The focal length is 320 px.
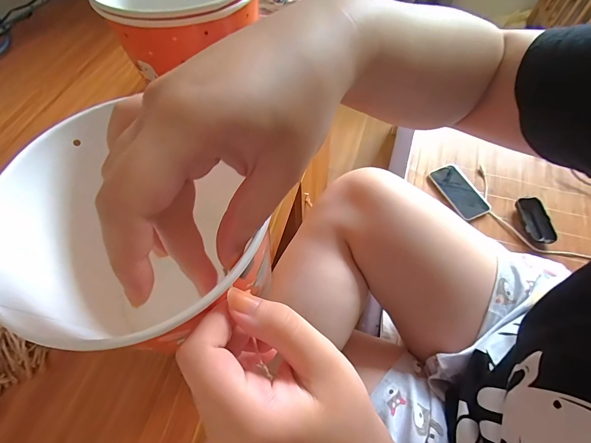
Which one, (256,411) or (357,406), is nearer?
(256,411)

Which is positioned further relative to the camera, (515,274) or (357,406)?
(515,274)

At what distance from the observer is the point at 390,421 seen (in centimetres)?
38.1

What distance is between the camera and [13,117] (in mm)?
431

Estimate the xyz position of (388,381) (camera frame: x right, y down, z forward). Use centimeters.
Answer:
(12.0, 20.6, 41.5)

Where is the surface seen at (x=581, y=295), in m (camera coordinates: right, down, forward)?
(0.264, 0.068, 0.297)

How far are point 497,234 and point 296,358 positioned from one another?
69.6 centimetres

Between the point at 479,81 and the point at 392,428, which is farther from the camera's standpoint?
the point at 392,428

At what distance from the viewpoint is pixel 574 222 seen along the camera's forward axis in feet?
2.392

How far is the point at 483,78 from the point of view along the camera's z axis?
0.854 feet

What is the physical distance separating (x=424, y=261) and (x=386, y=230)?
6.4 cm

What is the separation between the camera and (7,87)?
460 millimetres

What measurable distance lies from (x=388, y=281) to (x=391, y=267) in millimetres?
22

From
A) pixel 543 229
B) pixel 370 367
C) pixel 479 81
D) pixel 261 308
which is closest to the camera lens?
pixel 261 308

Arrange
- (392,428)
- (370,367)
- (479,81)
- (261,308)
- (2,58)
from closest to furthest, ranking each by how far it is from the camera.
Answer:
(261,308) → (479,81) → (392,428) → (370,367) → (2,58)

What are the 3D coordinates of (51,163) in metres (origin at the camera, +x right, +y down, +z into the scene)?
(-0.161, -0.039, 0.213)

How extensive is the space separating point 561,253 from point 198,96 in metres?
0.814

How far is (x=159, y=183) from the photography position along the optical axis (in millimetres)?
114

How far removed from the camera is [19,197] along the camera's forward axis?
0.197m

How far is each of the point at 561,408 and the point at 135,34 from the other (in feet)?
1.560

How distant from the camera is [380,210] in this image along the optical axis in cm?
42.2

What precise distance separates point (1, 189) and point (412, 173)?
760 mm

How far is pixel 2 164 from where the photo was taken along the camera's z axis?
1.263 ft
